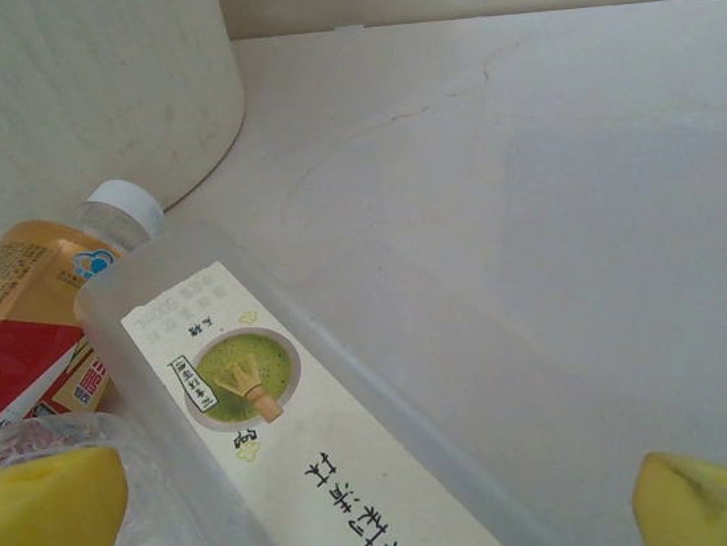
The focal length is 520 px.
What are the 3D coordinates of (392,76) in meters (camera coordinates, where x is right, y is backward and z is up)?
(0.018, -0.330, 0.123)

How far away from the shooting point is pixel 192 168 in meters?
0.27

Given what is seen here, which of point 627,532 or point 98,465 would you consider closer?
point 98,465

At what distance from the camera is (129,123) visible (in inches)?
9.15

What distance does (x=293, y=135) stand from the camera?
0.993ft

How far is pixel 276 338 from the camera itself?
0.14m

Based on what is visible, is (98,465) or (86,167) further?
(86,167)

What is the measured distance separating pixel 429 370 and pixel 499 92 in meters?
0.19

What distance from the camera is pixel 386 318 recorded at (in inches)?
8.10

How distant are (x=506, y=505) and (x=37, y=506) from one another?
0.08m

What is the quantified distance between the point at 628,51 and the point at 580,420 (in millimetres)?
245

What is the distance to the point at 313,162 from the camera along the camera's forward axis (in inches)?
11.13

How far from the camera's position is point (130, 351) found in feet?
0.46

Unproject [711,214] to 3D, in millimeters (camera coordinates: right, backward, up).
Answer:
(146, -214, 25)

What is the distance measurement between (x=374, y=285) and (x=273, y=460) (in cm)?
11.3

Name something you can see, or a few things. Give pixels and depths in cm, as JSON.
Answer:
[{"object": "amber bottle", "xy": [19, 317], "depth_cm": 16.4}, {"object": "matcha label", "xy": [311, 464], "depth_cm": 11.1}]

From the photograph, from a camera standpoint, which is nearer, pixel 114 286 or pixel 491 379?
pixel 114 286

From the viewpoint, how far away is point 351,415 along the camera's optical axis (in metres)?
0.12
